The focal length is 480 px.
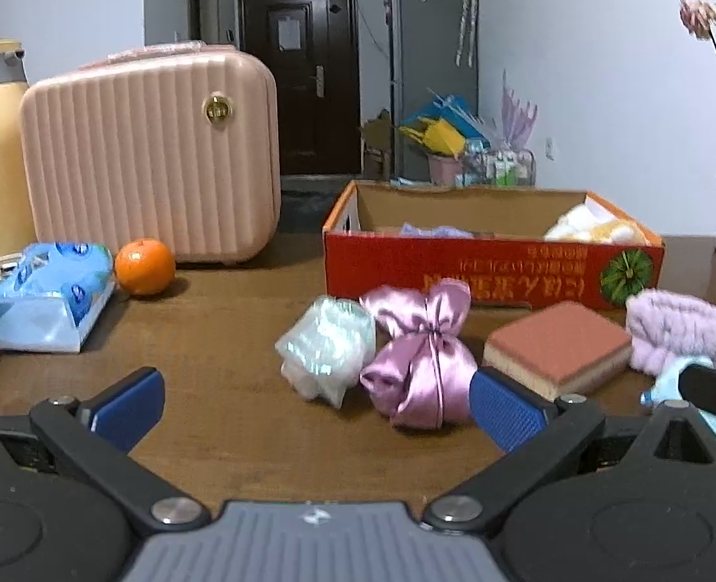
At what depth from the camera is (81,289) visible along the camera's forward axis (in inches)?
14.14

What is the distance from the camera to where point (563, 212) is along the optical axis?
2.001 feet

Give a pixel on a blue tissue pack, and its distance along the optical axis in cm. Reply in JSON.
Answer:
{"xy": [43, 297], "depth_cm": 32.8}

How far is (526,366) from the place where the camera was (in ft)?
0.99

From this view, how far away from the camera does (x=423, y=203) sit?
627 millimetres

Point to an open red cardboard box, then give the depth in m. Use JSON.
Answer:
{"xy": [488, 268], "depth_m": 0.417}

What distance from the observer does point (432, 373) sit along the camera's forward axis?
27.8 cm

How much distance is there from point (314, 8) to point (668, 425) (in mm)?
4947

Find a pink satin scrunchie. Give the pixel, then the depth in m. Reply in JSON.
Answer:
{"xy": [417, 358], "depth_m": 0.288}

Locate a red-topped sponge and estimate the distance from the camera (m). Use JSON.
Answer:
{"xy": [558, 345], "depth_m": 0.313}

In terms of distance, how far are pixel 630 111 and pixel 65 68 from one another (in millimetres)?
2911

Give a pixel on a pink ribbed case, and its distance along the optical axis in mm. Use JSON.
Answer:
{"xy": [148, 159], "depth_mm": 467}

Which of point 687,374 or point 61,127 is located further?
point 61,127

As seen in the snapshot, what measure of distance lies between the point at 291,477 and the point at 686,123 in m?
1.19

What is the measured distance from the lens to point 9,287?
0.33m

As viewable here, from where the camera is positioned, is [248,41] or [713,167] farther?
[248,41]

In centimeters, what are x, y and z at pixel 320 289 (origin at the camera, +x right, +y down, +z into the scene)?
(-3.8, -0.1, 48.4)

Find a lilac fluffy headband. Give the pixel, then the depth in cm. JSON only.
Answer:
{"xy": [683, 332], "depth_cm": 29.6}

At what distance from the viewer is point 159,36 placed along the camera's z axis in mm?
2463

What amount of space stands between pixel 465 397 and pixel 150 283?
326 mm

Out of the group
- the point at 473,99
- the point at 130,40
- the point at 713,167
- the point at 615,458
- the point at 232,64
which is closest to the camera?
the point at 615,458

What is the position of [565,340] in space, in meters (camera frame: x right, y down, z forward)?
(0.148, 0.037, 0.319)

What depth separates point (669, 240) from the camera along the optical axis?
628 millimetres
